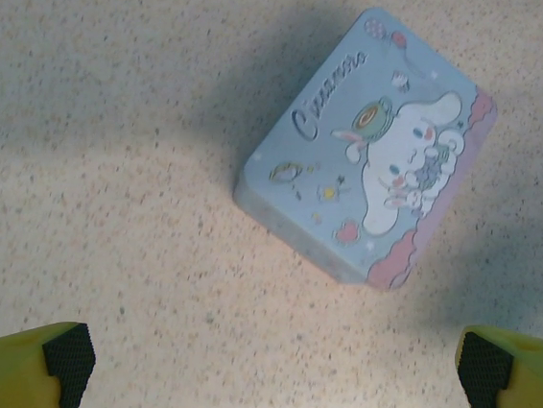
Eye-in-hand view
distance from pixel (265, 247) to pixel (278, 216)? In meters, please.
Somewhere around 0.065 meters.
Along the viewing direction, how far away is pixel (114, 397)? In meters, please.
I'd estimate 0.260 meters.
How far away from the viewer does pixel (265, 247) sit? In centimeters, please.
That's 30.2 centimeters.
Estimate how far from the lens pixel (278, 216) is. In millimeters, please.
Around 243 millimeters.
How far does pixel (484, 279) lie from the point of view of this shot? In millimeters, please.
Roughly 338 millimeters from the viewpoint.
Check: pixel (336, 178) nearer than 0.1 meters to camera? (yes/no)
No
